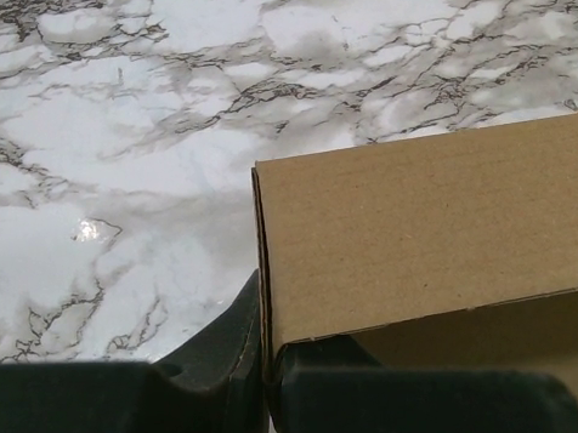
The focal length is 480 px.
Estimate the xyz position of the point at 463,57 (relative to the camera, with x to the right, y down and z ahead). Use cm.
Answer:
(8.3, -7.6, 22.5)

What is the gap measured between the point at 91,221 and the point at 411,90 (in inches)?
6.08

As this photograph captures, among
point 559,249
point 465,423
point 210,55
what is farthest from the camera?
point 210,55

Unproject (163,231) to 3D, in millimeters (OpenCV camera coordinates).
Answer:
(-53, 6, 202)

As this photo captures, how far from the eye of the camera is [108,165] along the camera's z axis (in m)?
0.215

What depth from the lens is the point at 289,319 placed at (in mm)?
88

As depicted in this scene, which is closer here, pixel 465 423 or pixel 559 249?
pixel 465 423

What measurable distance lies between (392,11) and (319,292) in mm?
195

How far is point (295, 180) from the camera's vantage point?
103mm

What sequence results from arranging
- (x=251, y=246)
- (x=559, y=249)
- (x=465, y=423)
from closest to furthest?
1. (x=465, y=423)
2. (x=559, y=249)
3. (x=251, y=246)

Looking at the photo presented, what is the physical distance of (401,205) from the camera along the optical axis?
95 mm

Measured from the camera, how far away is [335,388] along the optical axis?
3.3cm

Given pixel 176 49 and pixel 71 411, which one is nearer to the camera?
pixel 71 411

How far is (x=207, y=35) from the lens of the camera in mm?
238

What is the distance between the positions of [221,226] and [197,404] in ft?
0.526

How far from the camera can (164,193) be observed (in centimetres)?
20.8

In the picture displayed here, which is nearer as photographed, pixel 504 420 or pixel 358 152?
pixel 504 420

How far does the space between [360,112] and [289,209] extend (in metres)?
0.131

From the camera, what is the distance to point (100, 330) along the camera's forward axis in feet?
0.619

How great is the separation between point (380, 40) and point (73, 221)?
0.165 m

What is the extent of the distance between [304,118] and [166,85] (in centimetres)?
6.8

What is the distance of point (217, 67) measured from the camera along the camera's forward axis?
9.09 inches

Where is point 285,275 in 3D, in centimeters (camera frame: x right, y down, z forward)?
(-0.1, 1.1, 9.2)
